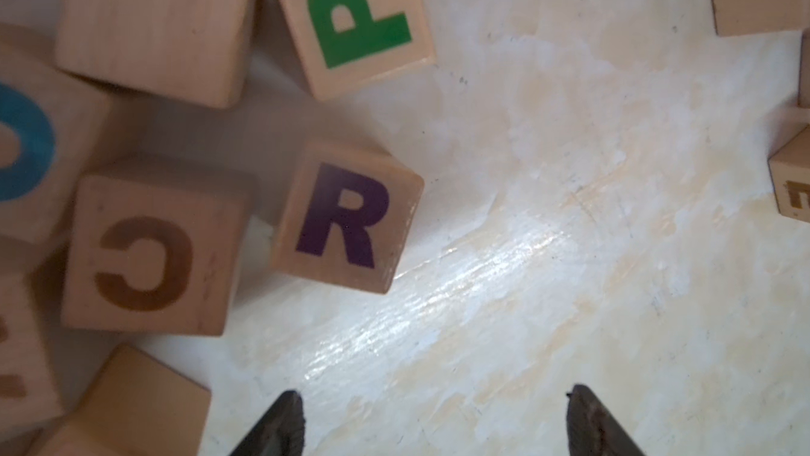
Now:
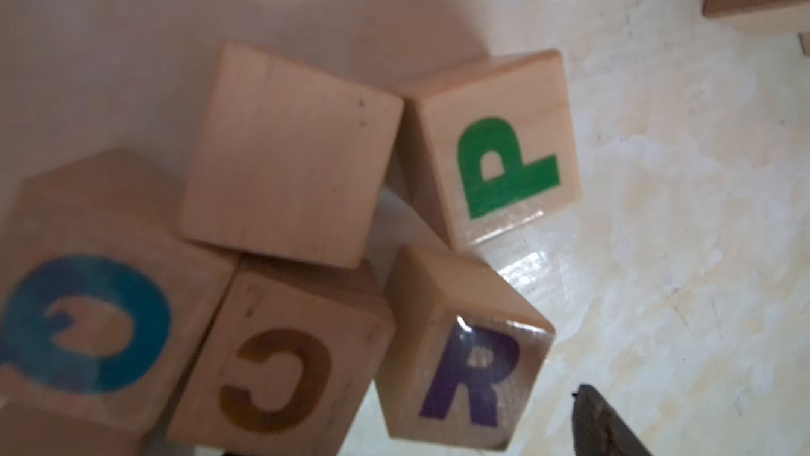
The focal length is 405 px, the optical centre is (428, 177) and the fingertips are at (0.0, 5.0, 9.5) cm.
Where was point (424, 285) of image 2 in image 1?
[302, 143]
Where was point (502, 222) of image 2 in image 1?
[360, 74]
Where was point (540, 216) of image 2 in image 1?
[398, 71]
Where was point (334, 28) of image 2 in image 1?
out of view
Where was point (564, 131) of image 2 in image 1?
out of view
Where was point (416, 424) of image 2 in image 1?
[295, 258]
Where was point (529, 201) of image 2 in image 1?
[383, 56]
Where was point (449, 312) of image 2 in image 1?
[315, 156]
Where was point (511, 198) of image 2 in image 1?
[365, 52]
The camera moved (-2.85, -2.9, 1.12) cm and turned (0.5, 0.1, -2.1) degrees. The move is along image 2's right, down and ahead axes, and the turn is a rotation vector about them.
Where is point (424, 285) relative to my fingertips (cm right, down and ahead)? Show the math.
Match in image 1: (302, 143)
Lens distortion: small
Corrected for the turn = (302, 143) rotated by (-0.5, -0.1, 2.1) degrees = (303, 142)
Disparity in y = 142 - 285 = -143 px
Pixels from centre = 142 - 177 = -35 px
Depth = (focal length * move down - pixels from centre * move ahead) / disparity = (405 * (-2.9) - (-35) * 1.12) / (-143) = (-1174.5 - (-39.2)) / (-143) = -1135.3 / (-143) = 7.9 cm
Right of the camera = (x - centre x) * depth / focal length = (424 - 428) * 7.9 / 405 = -0.1 cm
Down from the camera = (y - centre y) * depth / focal length = (285 - 177) * 7.9 / 405 = 2.1 cm
From the fingertips = (right, down, depth) - fingertips = (-0.1, 2.1, 7.9) - (0.0, 5.0, 9.5) = (-0.1, -2.9, -1.6) cm
Is that point where the fingertips would close? no
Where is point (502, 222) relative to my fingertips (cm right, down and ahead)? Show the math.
Match in image 1: (360, 74)
Lens distortion: small
Corrected for the turn = (360, 74) rotated by (-0.5, -0.1, 2.1) degrees = (363, 75)
Disparity in y = 75 - 222 = -147 px
Pixels from centre = 75 - 177 = -102 px
Depth = (focal length * move down - pixels from centre * move ahead) / disparity = (405 * (-2.9) - (-102) * 1.12) / (-147) = (-1174.5 - (-114.24)) / (-147) = -1060.26 / (-147) = 7.2 cm
Right of the camera = (x - centre x) * depth / focal length = (502 - 428) * 7.2 / 405 = 1.3 cm
Down from the camera = (y - centre y) * depth / focal length = (222 - 177) * 7.2 / 405 = 0.8 cm
From the fingertips = (right, down, depth) - fingertips = (1.3, 0.8, 7.2) - (0.0, 5.0, 9.5) = (1.3, -4.2, -2.3) cm
Is that point where the fingertips would close? no
